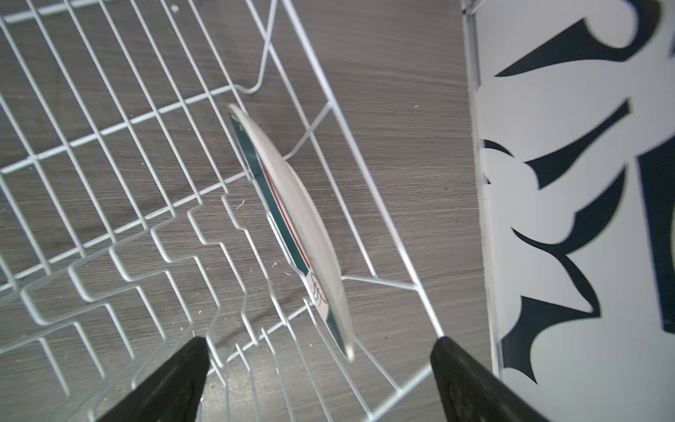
Q1. Estimate the camera's range to the spot at pixel (579,211). Roughly is fine.
A1. 29 cm

Q2. Guess how far the spot at pixel (314,375) is from the lens. Roughly is fine.
A2. 27 cm

Q3. What's the depth of the spot at pixel (210,71) in this frame? Roughly is fine.
A3. 26 cm

Q4. Which is nearer to the camera, would you say: the spot at pixel (602,270) or the spot at pixel (128,366)?
A4. the spot at pixel (128,366)

Q5. how far the spot at pixel (388,353) from the spot at pixel (119,57)
Roughly is fine.
A5. 43 cm

Q6. I want to know how far the spot at pixel (388,353) is from the camera. Roughly is fine.
A6. 29 cm

Q7. The spot at pixel (119,57) is how far from the camera? Roughly is fine.
A7. 24 cm

